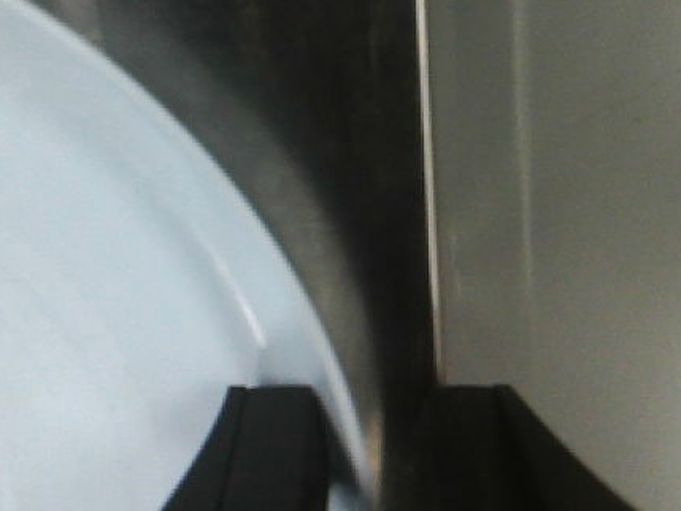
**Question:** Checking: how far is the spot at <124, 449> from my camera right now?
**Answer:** about 11.9 cm

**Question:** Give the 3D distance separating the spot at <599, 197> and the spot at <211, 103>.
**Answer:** about 84.0 cm

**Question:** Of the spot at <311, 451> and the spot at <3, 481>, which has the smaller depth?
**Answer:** the spot at <311, 451>

